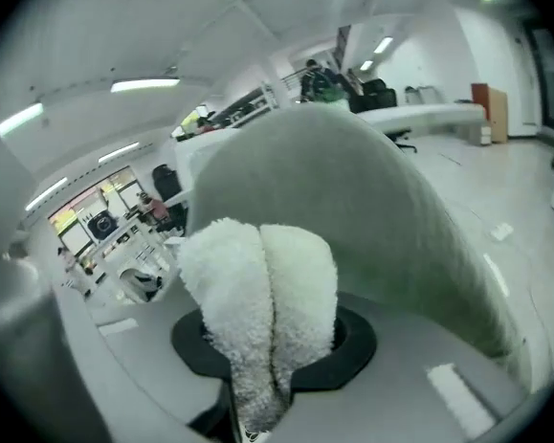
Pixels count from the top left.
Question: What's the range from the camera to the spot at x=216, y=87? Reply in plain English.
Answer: Depth: 2.746 m.

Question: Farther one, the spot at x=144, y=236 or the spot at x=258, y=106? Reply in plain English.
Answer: My answer is the spot at x=258, y=106.

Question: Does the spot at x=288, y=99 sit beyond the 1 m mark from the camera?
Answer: Yes.

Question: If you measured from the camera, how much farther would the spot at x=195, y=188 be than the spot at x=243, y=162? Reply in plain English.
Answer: It's 0.045 m farther away.

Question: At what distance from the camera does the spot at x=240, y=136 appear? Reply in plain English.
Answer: Its depth is about 0.162 m.

